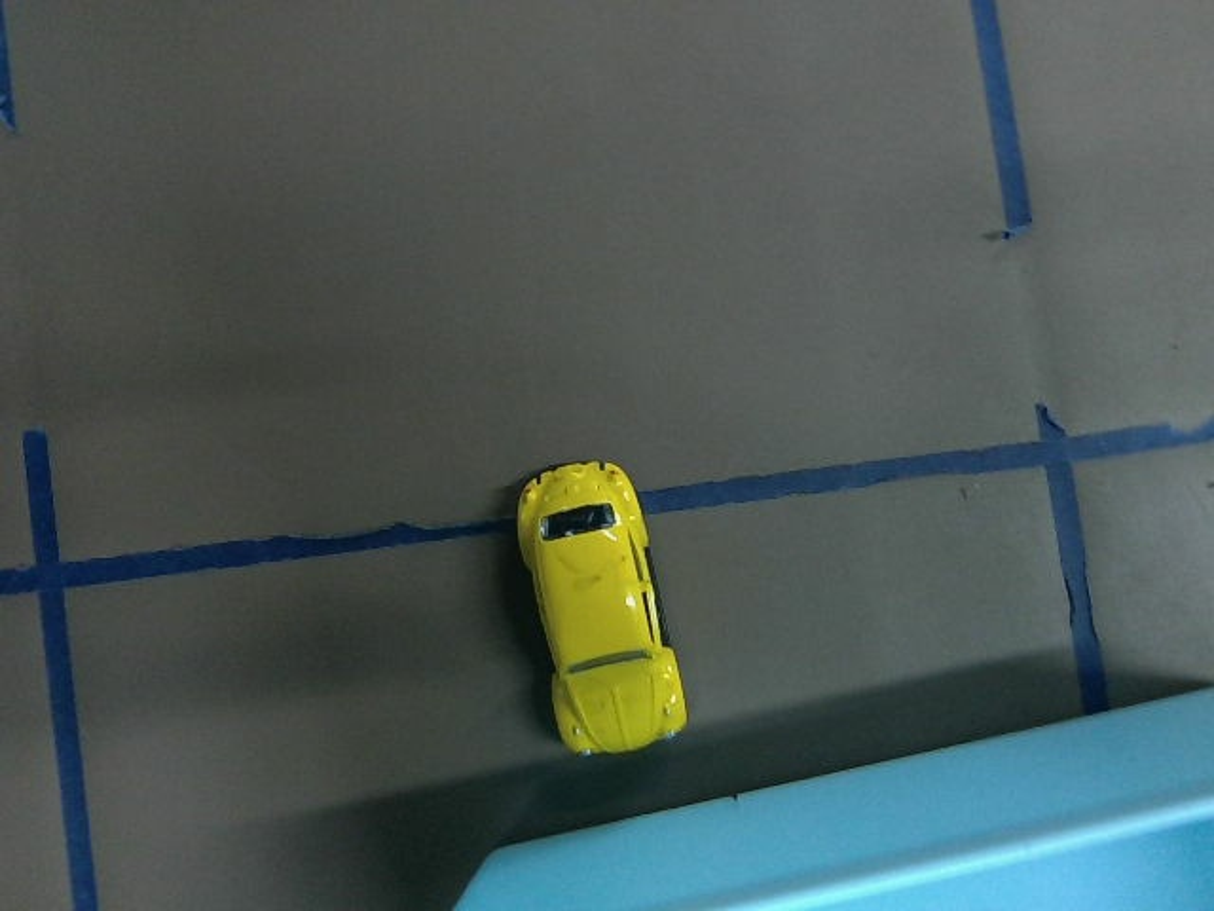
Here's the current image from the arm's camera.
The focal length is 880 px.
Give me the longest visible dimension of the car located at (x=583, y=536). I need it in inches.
It's 4.1 in long.
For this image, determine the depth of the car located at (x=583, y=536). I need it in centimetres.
Looks like 30.3 cm.
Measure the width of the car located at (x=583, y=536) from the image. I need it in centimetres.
4.2 cm
